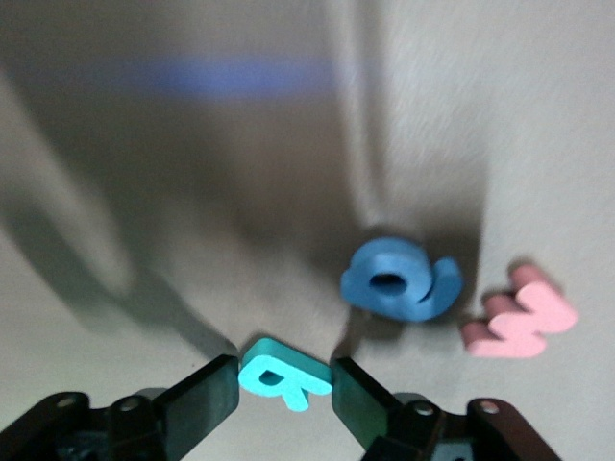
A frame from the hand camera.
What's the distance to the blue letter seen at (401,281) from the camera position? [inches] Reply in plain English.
The blue letter seen at (401,281) is at a depth of 4.4 in.
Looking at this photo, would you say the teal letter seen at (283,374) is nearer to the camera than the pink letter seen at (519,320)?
no
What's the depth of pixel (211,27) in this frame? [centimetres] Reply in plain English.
Pixel (211,27) is at a depth of 7.9 cm.
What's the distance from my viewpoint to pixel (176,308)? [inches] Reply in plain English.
Pixel (176,308) has a depth from the camera of 5.2 in.
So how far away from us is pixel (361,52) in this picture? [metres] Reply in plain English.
The depth of pixel (361,52) is 0.080 m.
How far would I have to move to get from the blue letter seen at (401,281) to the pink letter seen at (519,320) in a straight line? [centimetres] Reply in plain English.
The straight-line distance between the blue letter seen at (401,281) and the pink letter seen at (519,320) is 3.9 cm.
